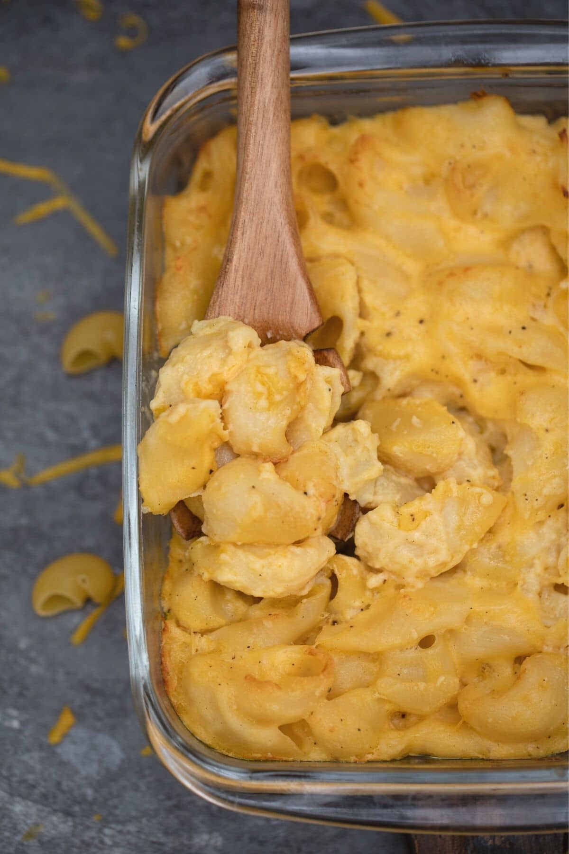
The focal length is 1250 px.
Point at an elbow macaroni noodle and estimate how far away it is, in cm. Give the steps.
Location: (72, 583)
Edges: (32, 600), (110, 567)
Size in pixels = √((110 - 32)² + (600 - 567)²) = 85 px
Actual size ≈ 2.7 cm
Distance from the camera = focal length × actual size / size in pixels = 1250 × 2.7 / 85 = 39.7 cm
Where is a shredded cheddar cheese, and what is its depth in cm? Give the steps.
Location: (78, 464)
Edges: (26, 482), (120, 449)
Size in pixels = √((120 - 26)² + (482 - 449)²) = 100 px
Actual size ≈ 3.2 cm
Distance from the camera = focal length × actual size / size in pixels = 1250 × 3.2 / 100 = 40.0 cm
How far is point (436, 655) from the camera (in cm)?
33.0
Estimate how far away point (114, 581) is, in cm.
40.0
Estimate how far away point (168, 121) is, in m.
0.357
